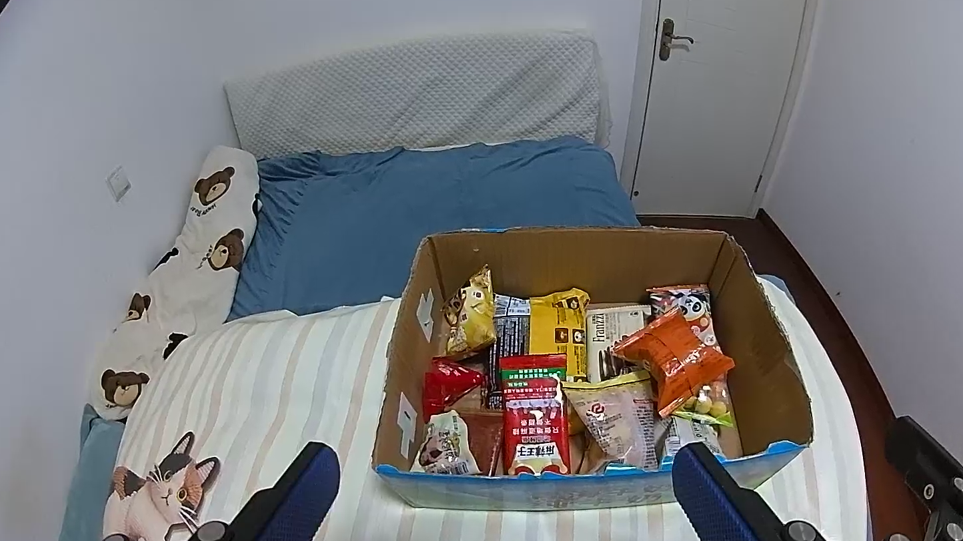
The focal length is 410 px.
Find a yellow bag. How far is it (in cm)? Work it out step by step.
Pixel: (558, 316)
Opposite edges: (529, 333), (585, 334)
Span in pixels = sqrt((585 - 529)^2 + (334 - 333)^2) = 56 px
Actual span ≈ 5.5 cm
Depth = focal length * actual span / span in pixels = 410 * 5.5 / 56 = 40.3 cm
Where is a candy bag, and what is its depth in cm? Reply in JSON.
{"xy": [469, 313], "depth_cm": 39.7}
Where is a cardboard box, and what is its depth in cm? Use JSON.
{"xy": [613, 265], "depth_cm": 42.4}
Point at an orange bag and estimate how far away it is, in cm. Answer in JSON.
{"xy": [665, 346], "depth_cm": 33.3}
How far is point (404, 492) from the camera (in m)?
0.29
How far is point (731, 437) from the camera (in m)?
0.35
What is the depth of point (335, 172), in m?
1.36
